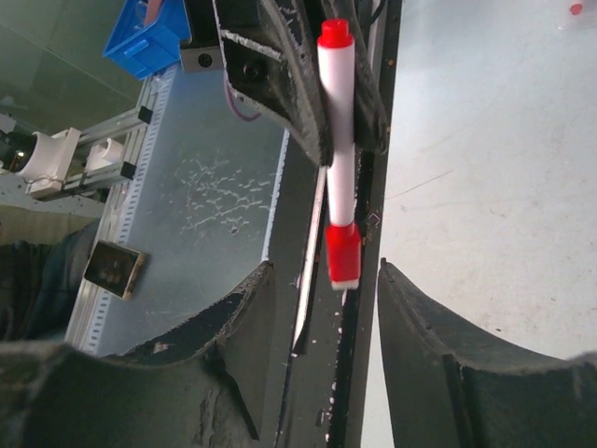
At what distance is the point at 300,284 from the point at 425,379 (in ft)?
1.26

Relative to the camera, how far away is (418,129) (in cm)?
43.1

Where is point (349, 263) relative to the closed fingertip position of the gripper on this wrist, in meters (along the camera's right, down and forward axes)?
(0.010, -0.001, 0.013)

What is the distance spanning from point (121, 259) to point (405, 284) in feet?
2.17

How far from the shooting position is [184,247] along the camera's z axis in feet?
2.02

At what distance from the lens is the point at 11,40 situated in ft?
4.89

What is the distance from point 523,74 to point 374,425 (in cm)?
36.2

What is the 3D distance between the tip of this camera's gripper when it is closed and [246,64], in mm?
93

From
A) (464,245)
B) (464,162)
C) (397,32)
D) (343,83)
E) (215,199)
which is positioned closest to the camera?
(343,83)

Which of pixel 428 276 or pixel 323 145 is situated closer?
pixel 323 145

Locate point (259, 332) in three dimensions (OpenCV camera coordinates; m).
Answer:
(-0.010, 0.029, 0.107)

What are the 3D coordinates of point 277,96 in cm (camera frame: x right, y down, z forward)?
(-0.8, -5.1, 16.1)

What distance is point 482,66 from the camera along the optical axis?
405 mm

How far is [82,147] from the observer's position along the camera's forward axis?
980 mm

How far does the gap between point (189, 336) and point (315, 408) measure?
35.5cm

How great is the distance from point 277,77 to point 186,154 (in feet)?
1.89

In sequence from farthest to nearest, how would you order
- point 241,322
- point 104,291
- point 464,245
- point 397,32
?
point 104,291
point 397,32
point 464,245
point 241,322

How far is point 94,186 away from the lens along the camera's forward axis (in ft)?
2.83

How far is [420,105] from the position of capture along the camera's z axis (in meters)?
0.44

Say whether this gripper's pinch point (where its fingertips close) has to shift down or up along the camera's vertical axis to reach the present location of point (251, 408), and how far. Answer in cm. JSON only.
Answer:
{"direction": "down", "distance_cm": 2.8}

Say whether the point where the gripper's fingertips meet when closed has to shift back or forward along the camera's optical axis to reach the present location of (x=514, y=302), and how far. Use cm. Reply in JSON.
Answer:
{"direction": "forward", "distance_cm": 16.8}

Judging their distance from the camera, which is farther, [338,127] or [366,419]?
[366,419]

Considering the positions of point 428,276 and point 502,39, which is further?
point 502,39

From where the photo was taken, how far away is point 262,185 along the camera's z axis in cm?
55.3

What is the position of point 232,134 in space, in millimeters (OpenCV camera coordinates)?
(-101, -139, 636)

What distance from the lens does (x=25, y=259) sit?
1068 millimetres

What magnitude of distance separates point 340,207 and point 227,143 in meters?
0.52
